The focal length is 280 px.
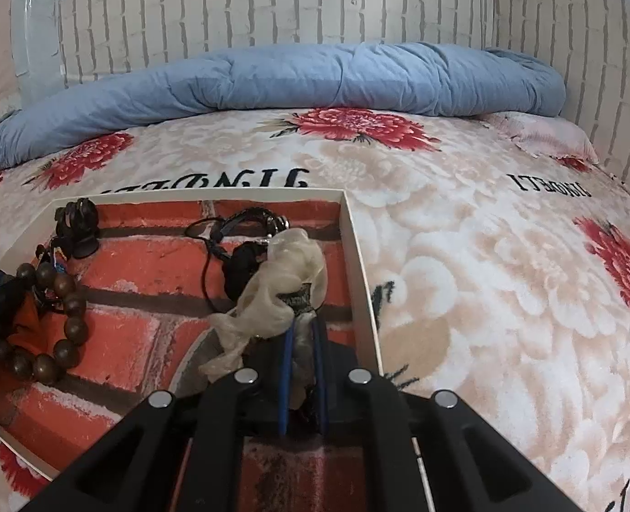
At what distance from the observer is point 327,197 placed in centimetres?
23.5

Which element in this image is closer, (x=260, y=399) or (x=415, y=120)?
(x=260, y=399)

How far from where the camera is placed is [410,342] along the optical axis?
6.39 inches

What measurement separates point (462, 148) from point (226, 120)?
1.488 ft

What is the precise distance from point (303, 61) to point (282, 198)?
1.620 feet

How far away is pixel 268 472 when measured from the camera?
102 mm

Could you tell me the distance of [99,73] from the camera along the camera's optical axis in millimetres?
672

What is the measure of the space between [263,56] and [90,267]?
607mm

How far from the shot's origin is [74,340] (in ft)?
0.415

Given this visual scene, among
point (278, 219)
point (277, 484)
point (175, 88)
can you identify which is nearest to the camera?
point (277, 484)

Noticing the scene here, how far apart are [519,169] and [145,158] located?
0.629 meters

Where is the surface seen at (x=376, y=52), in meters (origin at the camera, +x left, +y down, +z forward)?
(-0.167, -0.522, 0.572)

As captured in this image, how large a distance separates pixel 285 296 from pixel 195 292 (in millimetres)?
94

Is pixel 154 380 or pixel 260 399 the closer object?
pixel 260 399

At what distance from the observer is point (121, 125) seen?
496 millimetres

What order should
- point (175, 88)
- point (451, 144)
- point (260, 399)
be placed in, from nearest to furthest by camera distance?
1. point (260, 399)
2. point (451, 144)
3. point (175, 88)

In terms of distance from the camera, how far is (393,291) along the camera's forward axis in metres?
0.193

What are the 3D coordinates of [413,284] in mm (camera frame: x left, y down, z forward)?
(-72, 21, 195)

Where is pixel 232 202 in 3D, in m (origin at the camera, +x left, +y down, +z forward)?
(0.071, -0.047, 0.234)

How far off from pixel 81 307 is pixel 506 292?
31.4 centimetres

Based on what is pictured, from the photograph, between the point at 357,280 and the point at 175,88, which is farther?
the point at 175,88

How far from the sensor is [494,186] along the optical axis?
319 mm

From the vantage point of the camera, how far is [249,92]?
1.692 ft
